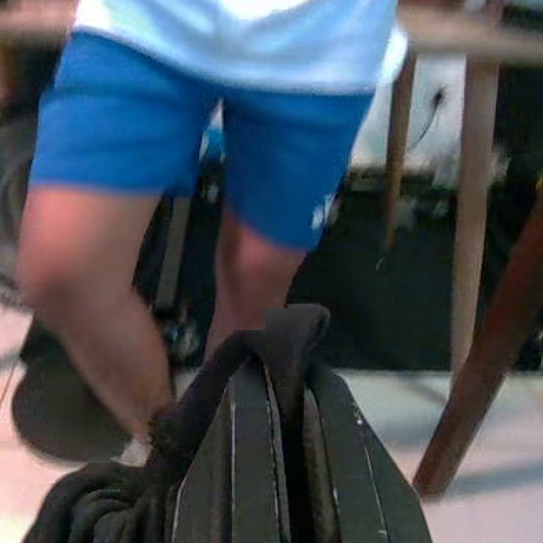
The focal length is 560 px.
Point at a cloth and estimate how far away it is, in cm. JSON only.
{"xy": [125, 118], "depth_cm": 54.6}
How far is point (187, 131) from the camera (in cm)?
58.9
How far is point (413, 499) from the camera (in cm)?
7.4
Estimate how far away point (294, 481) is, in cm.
8.1
